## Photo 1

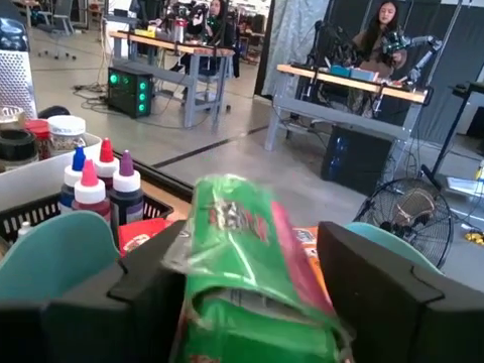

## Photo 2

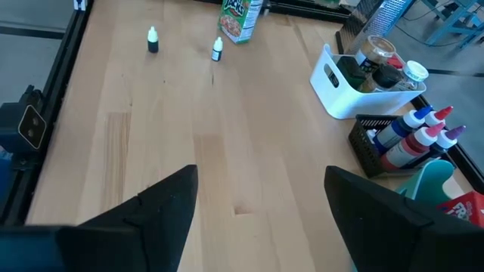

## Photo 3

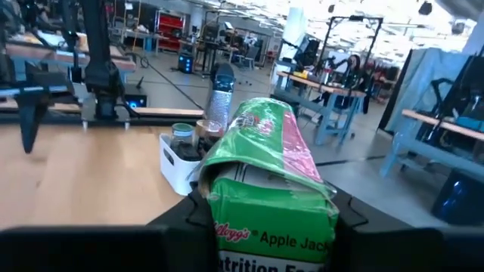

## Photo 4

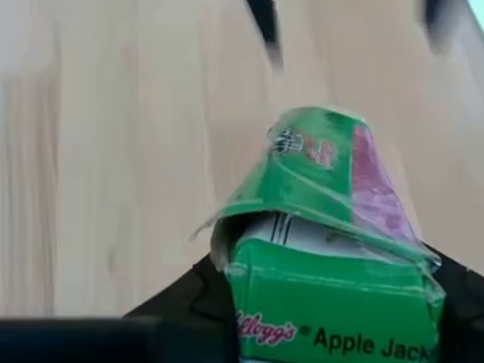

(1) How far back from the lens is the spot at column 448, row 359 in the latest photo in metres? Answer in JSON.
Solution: {"estimate_m": 0.06}
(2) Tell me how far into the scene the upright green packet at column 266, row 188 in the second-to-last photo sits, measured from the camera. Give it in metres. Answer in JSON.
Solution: {"estimate_m": 0.07}
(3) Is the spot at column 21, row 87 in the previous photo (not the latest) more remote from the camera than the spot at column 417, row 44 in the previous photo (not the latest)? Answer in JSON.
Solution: {"estimate": false}
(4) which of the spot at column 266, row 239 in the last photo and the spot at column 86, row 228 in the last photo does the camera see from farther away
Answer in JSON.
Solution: {"estimate": "spot at column 86, row 228 in the last photo"}
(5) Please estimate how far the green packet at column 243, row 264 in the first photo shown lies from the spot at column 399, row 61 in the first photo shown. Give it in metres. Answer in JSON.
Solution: {"estimate_m": 3.48}
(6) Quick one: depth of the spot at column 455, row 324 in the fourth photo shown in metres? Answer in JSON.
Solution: {"estimate_m": 0.06}
